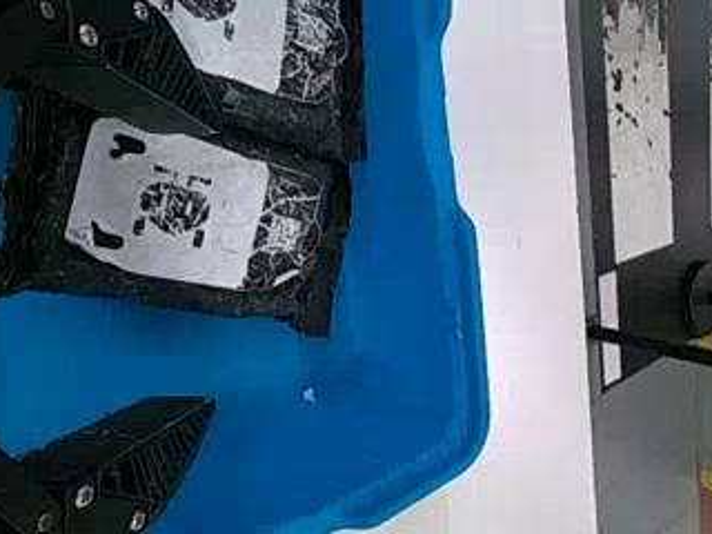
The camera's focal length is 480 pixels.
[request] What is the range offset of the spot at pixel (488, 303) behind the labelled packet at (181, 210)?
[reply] approximately 13.5 cm
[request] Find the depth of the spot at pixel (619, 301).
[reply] approximately 168.7 cm
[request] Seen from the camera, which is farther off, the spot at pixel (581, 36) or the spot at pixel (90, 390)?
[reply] the spot at pixel (581, 36)
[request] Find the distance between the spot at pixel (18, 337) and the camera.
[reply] approximately 20.1 cm
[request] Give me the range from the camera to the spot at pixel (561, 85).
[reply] approximately 34.0 cm
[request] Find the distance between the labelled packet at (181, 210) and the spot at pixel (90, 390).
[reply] approximately 9.3 cm
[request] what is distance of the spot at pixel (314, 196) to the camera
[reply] approximately 21.5 cm
